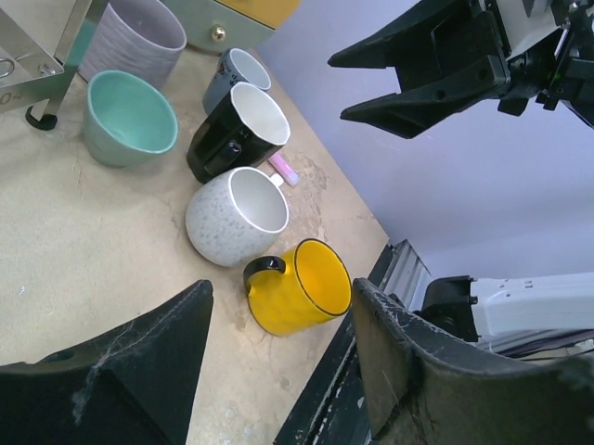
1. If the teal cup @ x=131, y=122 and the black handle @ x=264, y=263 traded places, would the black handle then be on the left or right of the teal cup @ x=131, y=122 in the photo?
left
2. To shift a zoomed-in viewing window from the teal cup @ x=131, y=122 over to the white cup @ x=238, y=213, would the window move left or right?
right
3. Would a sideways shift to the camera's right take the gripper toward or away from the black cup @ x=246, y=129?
away from
